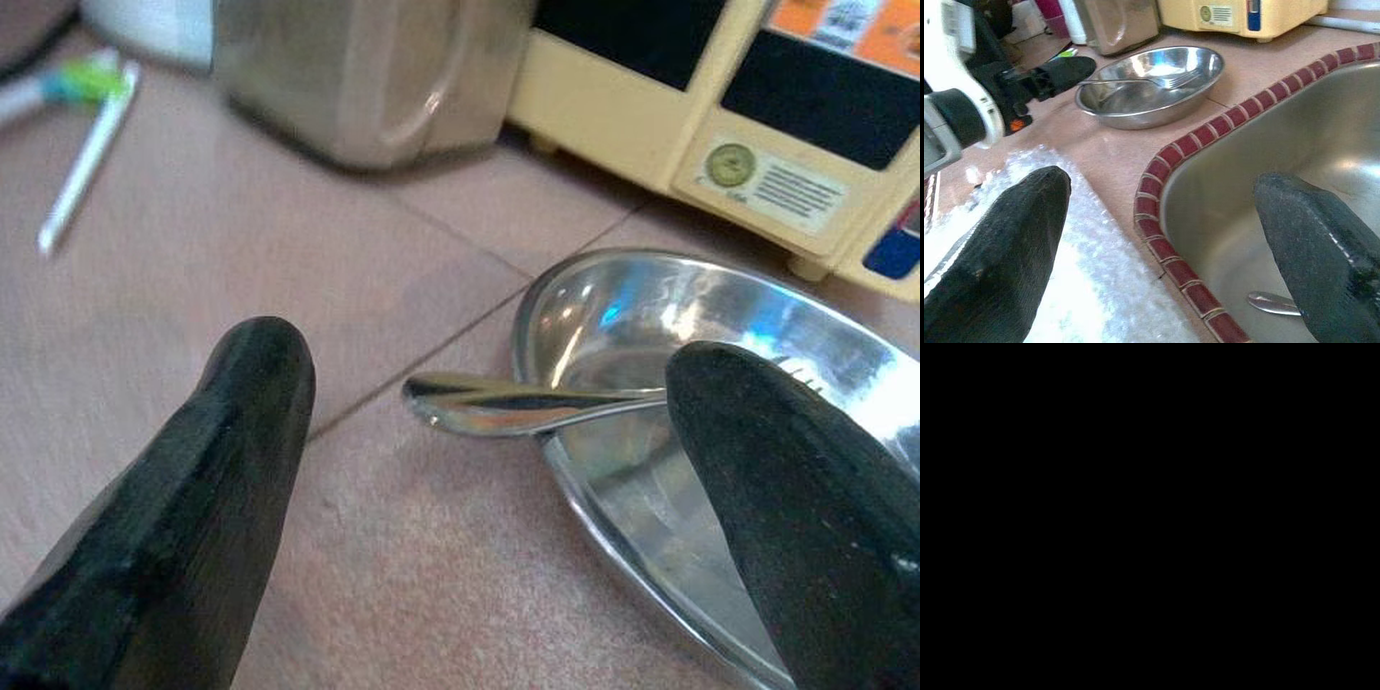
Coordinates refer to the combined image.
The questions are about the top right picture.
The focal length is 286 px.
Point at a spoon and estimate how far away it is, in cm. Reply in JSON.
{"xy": [1274, 303], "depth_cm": 28.4}
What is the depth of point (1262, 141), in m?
0.295
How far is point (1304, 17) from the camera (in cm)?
33.2
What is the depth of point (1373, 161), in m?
0.338
